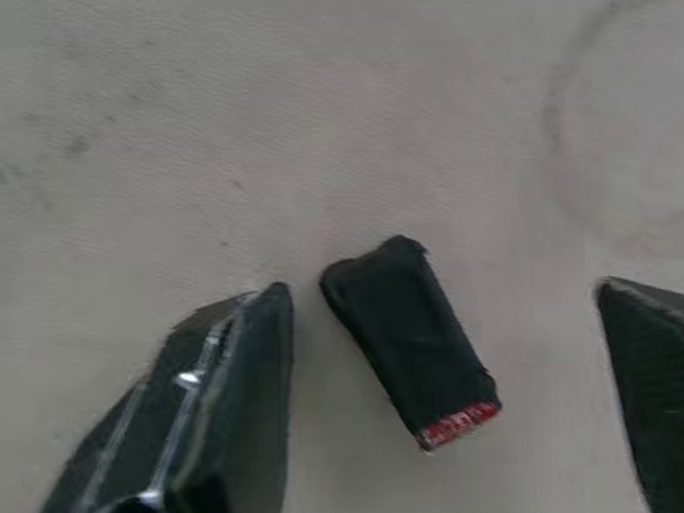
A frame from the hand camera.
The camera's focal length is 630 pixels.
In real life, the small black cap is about 3.5cm long.
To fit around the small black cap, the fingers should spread 1.7cm.
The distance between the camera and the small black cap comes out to 10.6cm.
